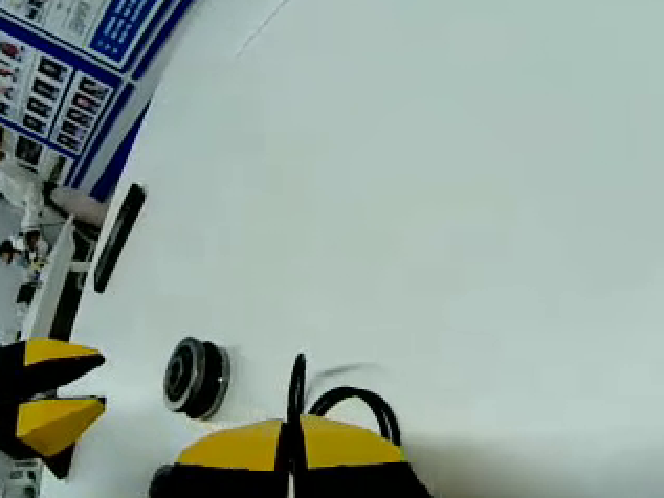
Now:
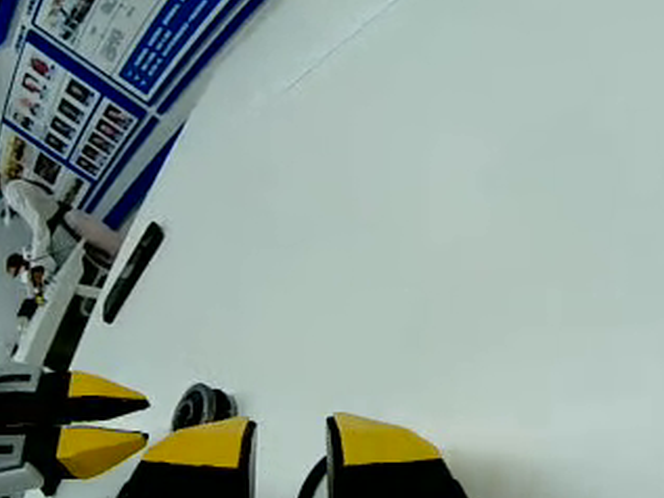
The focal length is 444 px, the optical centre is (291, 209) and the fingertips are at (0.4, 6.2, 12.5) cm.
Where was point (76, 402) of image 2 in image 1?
[32, 372]
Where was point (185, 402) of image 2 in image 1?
[175, 360]
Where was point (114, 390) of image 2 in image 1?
[67, 350]
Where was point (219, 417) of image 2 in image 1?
[210, 375]
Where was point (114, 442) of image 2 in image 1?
[72, 410]
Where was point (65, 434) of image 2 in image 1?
[24, 409]
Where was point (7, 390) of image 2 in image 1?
out of view
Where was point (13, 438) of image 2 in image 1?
out of view
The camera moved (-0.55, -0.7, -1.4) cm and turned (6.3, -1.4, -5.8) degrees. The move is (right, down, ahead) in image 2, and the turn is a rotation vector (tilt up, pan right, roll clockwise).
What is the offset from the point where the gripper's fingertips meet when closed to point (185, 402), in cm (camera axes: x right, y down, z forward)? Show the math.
In image 1: (175, 360)
Lens distortion: too large to triangulate
Estimated depth: about 22.9 cm
Right of the camera: about -6.0 cm
Down from the camera: about 10.9 cm
From the fingertips = (right, down, depth) - fingertips = (-6.0, 10.9, 22.9) - (0.4, 6.2, 12.5) = (-6.4, 4.7, 10.4) cm
Between the fingers? no
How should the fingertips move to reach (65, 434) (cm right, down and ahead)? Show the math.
In image 1: (24, 409)
Lens distortion: too large to triangulate
Estimated depth: about 19.2 cm
Right of the camera: about -12.0 cm
Down from the camera: about 11.9 cm
From the fingertips = (right, down, depth) - fingertips = (-12.0, 11.9, 19.2) - (0.4, 6.2, 12.5) = (-12.4, 5.7, 6.7) cm
Between the fingers? no
